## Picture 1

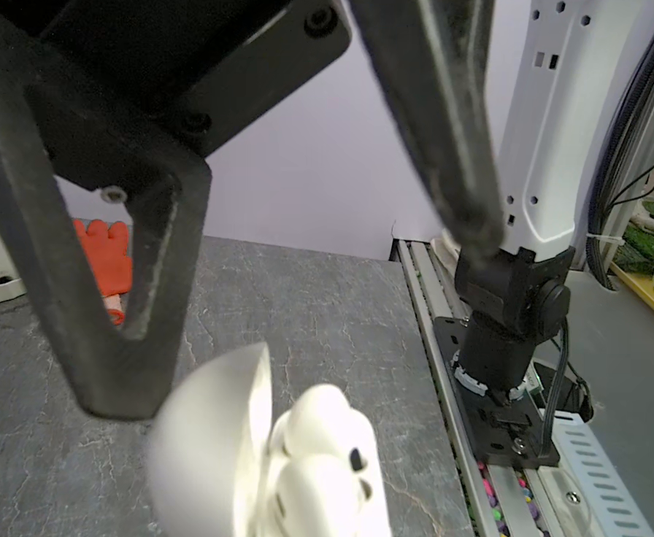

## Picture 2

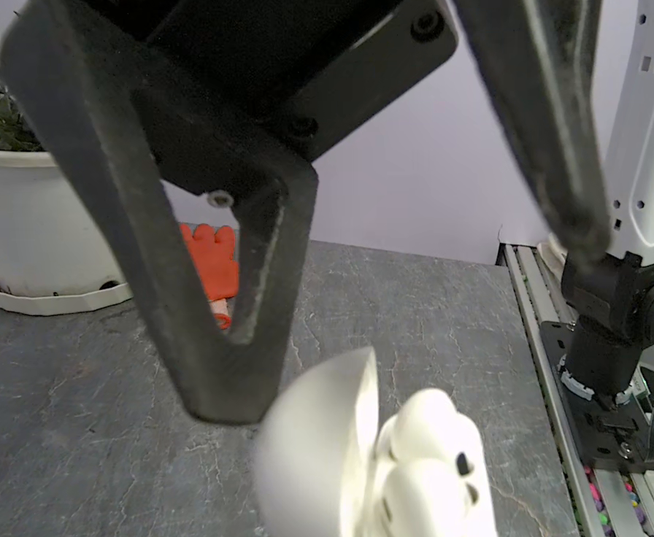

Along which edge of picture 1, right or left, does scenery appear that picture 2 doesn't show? right
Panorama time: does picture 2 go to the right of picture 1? no
